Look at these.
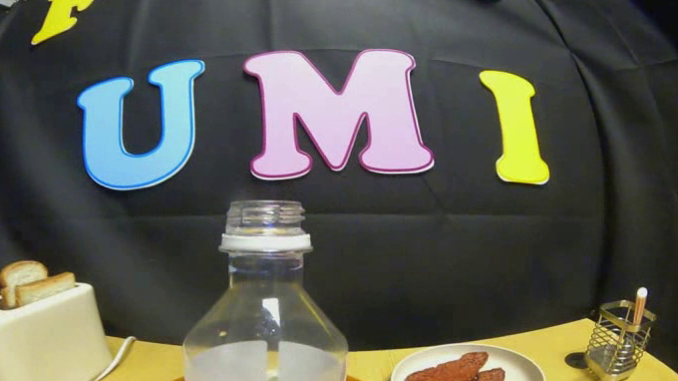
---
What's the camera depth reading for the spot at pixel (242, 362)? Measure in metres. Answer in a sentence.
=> The camera is separated from the spot at pixel (242, 362) by 0.08 m.
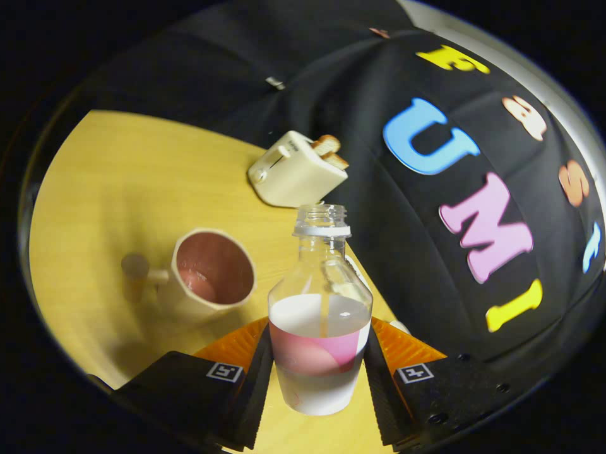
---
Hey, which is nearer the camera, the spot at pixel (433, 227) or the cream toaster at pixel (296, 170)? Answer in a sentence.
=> Between the cream toaster at pixel (296, 170) and the spot at pixel (433, 227), the nearer to the camera turns out to be the cream toaster at pixel (296, 170).
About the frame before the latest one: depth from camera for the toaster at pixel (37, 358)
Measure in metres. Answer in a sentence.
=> The estimated depth of the toaster at pixel (37, 358) from the camera is 0.20 m.
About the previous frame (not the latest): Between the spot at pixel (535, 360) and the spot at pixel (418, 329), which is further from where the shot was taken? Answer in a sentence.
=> Of the two, the spot at pixel (418, 329) and the spot at pixel (535, 360), the farther is the spot at pixel (418, 329).
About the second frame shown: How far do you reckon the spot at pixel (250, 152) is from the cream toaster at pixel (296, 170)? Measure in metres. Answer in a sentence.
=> The distance separating the spot at pixel (250, 152) and the cream toaster at pixel (296, 170) is roughly 0.32 m.
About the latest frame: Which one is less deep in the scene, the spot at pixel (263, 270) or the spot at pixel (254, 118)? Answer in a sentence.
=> Of the spot at pixel (263, 270) and the spot at pixel (254, 118), the one in front from the camera's view is the spot at pixel (263, 270).
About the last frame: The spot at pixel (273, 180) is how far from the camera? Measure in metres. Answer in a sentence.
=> The distance from the camera to the spot at pixel (273, 180) is 0.44 m.
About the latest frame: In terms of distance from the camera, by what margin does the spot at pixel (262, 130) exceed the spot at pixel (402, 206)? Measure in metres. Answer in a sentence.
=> Measured from the camera, the spot at pixel (262, 130) sits behind the spot at pixel (402, 206) by 0.29 m.
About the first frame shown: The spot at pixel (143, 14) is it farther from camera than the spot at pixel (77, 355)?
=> Yep
